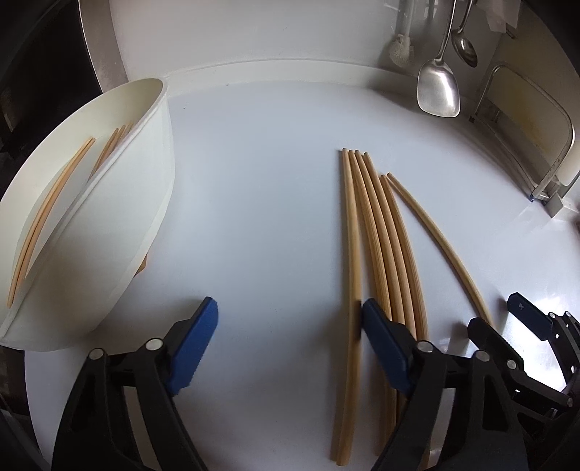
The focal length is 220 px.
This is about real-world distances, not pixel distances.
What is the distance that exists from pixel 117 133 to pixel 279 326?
0.274 m

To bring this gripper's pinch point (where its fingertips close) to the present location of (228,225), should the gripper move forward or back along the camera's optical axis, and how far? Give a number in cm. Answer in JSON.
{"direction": "forward", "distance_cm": 1.9}

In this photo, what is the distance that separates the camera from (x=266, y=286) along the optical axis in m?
0.129

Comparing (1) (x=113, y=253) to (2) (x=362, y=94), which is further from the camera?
(2) (x=362, y=94)

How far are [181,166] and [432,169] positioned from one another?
0.251 m

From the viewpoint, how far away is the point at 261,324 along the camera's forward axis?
0.117 metres

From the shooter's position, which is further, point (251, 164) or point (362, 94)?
point (362, 94)

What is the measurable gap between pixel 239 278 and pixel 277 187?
0.076 m

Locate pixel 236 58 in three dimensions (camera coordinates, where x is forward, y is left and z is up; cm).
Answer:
(26.0, 8.5, 29.8)

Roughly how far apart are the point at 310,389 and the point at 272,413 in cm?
2.5

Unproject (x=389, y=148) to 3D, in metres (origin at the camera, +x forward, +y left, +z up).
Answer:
(0.201, -0.104, 0.098)

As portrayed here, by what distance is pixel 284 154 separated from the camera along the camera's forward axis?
0.188 m

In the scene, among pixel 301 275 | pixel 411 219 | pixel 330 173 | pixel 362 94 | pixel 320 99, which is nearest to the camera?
pixel 301 275

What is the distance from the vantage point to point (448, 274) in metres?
0.132

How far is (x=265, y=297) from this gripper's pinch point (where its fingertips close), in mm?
15

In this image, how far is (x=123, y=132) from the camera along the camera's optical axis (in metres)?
0.179

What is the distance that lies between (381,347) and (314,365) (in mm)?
40

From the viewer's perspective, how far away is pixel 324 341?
113mm

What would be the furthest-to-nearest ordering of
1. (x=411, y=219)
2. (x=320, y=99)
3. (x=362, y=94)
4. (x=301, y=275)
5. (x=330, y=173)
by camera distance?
1. (x=362, y=94)
2. (x=320, y=99)
3. (x=330, y=173)
4. (x=411, y=219)
5. (x=301, y=275)

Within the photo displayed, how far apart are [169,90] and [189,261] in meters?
0.346

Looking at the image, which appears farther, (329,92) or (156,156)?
(329,92)

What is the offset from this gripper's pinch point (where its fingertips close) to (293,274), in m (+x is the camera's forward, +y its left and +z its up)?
(0.002, -0.002, 0.016)

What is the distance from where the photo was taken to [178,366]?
64mm

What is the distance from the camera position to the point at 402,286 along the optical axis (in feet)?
0.406

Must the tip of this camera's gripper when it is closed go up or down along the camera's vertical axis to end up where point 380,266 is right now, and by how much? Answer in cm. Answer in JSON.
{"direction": "up", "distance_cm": 2.0}

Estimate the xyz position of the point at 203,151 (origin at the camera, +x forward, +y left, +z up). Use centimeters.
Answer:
(19.3, 8.4, 8.8)

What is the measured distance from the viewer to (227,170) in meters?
0.178
